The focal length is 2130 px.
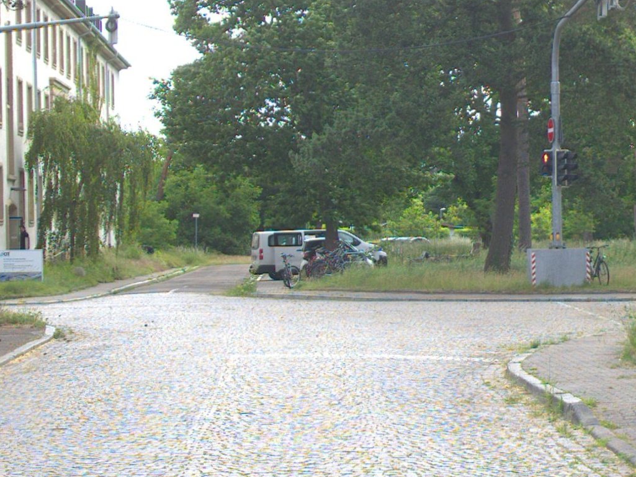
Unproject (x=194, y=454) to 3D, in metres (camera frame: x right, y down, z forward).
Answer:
(-0.87, 1.51, 14.96)

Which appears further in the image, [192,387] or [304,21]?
[304,21]

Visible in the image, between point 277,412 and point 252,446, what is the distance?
292cm

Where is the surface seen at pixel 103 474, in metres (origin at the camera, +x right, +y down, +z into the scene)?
(-1.39, 1.52, 13.84)

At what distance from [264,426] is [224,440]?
48.8 inches

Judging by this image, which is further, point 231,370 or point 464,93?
point 464,93

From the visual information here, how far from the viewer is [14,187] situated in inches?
2983

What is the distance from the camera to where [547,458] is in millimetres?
14843

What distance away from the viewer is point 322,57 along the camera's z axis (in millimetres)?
69491

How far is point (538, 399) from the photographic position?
1993 cm

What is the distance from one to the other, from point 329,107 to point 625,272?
1477 cm

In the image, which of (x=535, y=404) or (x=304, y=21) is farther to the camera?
(x=304, y=21)

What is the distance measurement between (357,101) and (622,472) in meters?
55.4

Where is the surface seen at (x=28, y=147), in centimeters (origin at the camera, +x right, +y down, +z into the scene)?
(-1070, -334, 7915)

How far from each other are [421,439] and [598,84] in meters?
39.2

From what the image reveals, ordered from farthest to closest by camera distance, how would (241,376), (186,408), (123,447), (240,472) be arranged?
(241,376), (186,408), (123,447), (240,472)

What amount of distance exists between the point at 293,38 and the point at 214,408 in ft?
170

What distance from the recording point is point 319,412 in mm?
18363

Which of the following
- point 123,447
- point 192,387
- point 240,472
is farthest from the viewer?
point 192,387

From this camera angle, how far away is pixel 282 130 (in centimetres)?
7137

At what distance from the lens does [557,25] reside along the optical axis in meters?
55.7

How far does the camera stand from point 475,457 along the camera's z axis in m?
14.7

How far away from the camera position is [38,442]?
1625 centimetres
